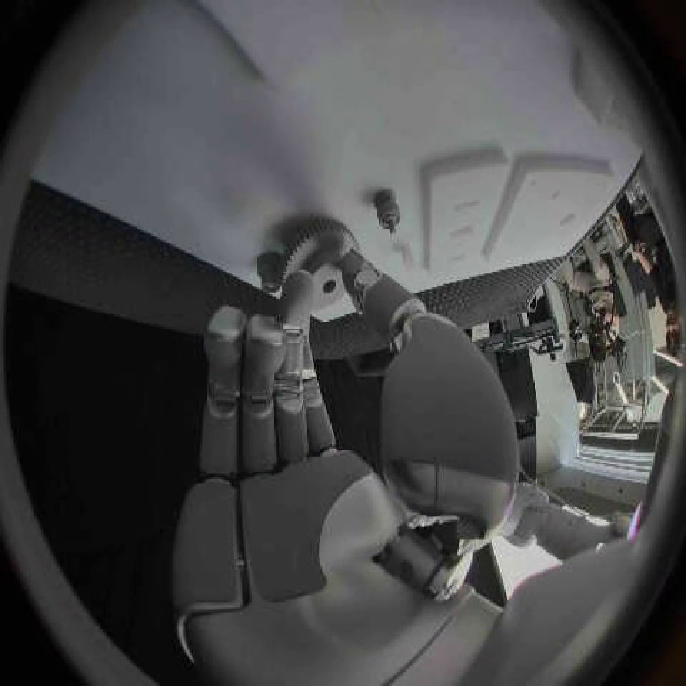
Report the depth value at point (x=275, y=133). A rough figure will do.
62 millimeters.
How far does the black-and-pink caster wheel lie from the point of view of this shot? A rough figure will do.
I can't see the black-and-pink caster wheel here.
Using depth, how far is point (x=419, y=167) from point (x=276, y=166)? A rough figure will do.
74 millimeters.
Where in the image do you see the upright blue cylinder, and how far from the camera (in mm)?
No upright blue cylinder in view, so I can't say.
How far does the small grey toothed gear wheel lie from the point of view of this shot? A rough figure will do.
121 millimeters.
